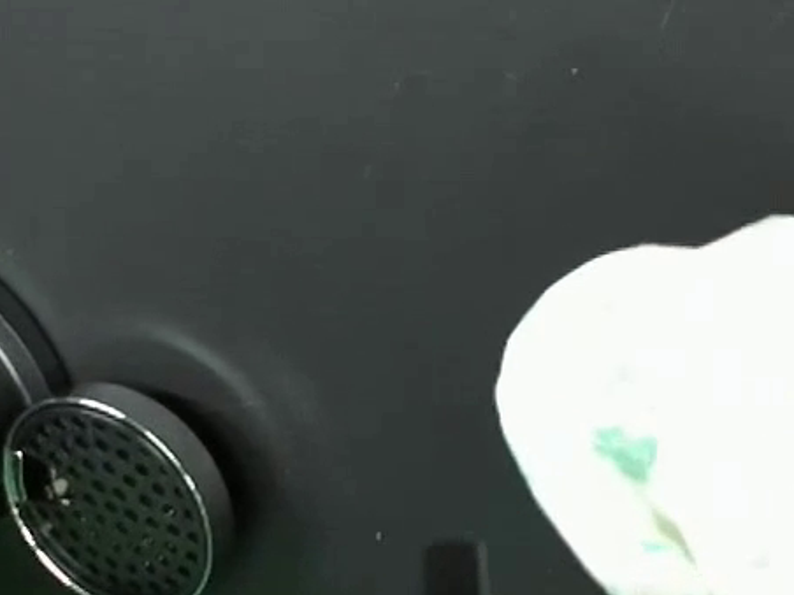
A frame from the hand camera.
The true width of the small round drip tray is 3.5 inches.
From the lens, the small round drip tray is about 18.2 inches away.
